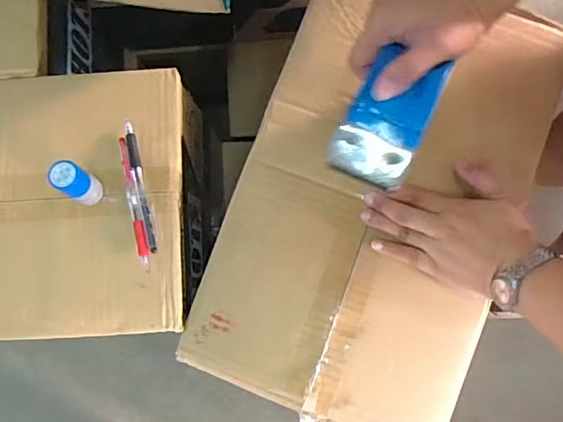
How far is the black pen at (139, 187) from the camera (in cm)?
51.5
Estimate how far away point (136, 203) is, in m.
0.51
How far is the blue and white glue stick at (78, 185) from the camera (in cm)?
49.0
